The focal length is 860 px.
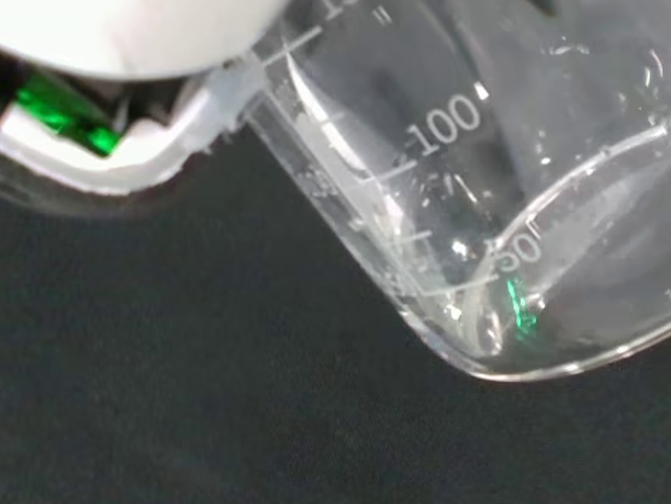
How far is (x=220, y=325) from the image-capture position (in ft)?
0.77

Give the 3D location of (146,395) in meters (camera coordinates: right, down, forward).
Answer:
(-0.049, 0.038, 0.228)

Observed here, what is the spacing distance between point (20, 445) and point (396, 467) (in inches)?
3.79

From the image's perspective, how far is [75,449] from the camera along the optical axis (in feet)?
0.73

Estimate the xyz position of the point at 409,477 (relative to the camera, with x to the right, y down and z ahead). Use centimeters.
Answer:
(2.0, 6.0, 22.9)

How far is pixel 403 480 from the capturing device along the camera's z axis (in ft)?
0.75

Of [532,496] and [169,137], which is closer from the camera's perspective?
[169,137]

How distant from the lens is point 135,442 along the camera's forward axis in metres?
0.22

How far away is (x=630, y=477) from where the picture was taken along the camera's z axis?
0.23 meters

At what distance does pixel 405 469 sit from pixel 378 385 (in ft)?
0.08

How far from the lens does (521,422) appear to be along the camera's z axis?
23.6 cm

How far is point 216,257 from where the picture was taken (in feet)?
0.78

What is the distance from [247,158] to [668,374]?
5.28 inches

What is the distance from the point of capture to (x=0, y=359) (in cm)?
22.6
